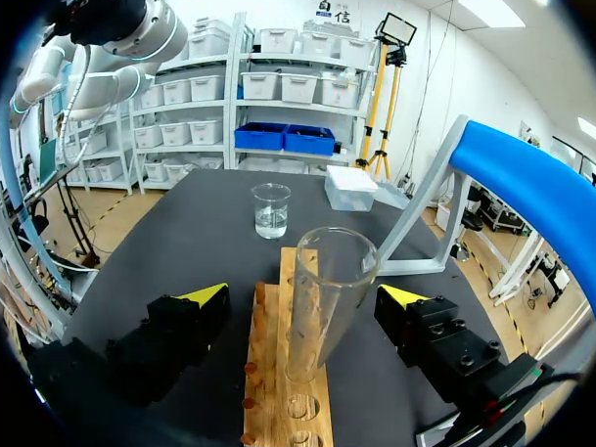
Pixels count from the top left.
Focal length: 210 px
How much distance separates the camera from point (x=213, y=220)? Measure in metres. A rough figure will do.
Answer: 0.4
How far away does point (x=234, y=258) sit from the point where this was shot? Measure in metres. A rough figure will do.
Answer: 0.3
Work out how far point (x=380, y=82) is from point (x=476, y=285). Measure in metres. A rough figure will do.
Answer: 1.9
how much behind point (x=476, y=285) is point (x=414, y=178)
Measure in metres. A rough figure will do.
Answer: 1.2
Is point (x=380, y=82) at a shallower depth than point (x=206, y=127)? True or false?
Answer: True
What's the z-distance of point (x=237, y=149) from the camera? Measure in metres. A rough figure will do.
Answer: 1.6
